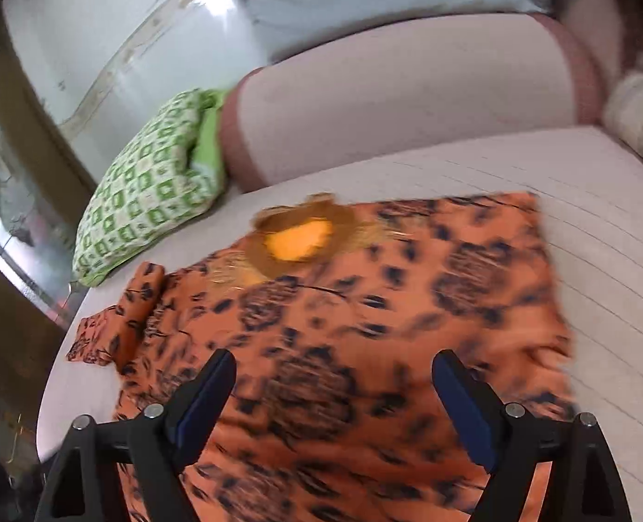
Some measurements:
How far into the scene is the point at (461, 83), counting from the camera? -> I'd estimate 353 mm.
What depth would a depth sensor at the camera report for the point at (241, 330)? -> 283 mm, roughly.
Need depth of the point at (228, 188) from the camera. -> About 600 mm from the camera.
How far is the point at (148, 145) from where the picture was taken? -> I'd say 502 mm.
